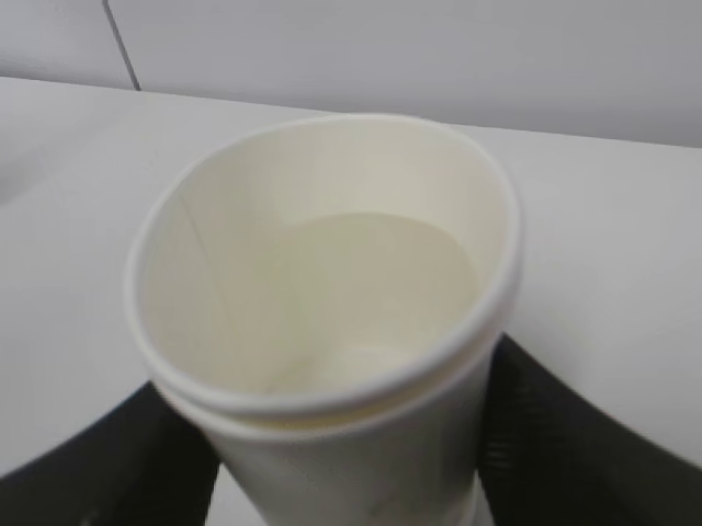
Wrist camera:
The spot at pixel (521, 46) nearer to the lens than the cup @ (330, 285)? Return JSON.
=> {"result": false}
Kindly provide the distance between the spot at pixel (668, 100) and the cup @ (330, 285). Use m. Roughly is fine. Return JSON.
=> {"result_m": 0.21}
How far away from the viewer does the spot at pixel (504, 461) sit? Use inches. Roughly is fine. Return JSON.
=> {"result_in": 4}
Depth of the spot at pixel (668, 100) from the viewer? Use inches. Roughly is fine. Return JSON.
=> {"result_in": 10}
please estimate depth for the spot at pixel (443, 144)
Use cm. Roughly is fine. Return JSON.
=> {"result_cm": 11}
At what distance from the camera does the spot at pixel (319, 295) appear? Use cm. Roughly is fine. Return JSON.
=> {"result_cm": 14}
